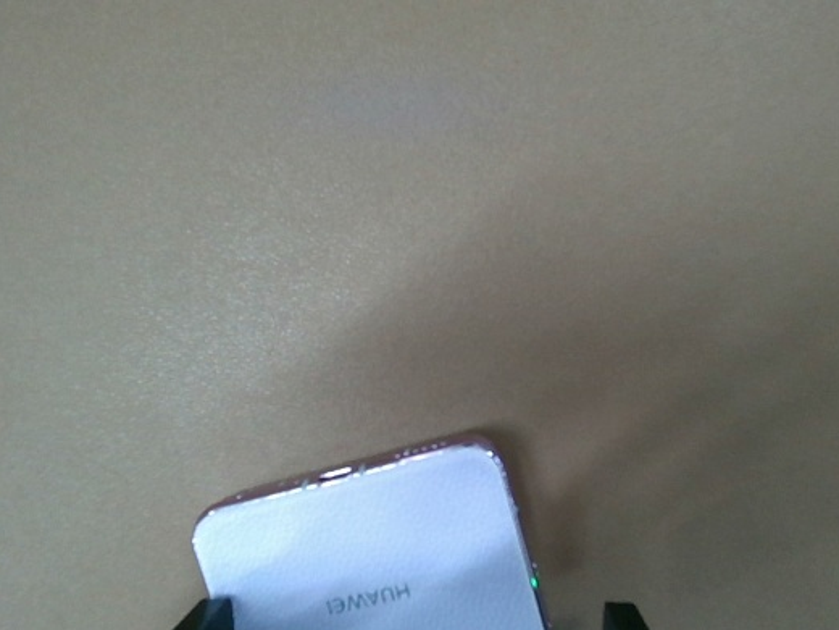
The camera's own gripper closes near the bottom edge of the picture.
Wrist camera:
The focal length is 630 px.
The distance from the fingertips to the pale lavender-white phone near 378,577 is 3 centimeters.
